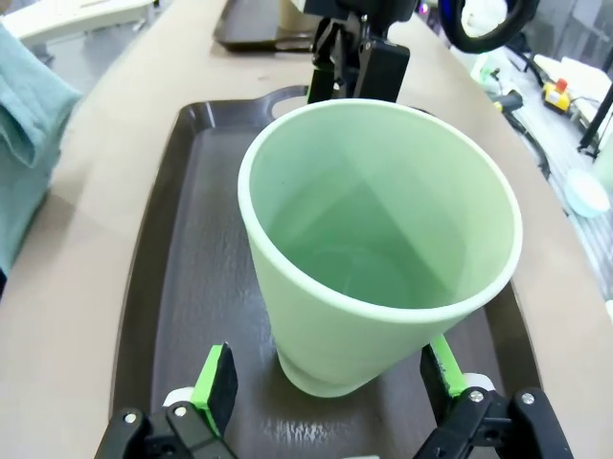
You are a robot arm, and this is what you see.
1. How far is pixel <76, 162> from me, looking through this camera? Answer in cm.
32.5 cm
2. hey which is further back, the tall mint-green plastic tumbler @ <383, 239> or pixel <27, 192>
pixel <27, 192>
3. the depth at pixel <296, 120>? Answer in cm.
10.8 cm
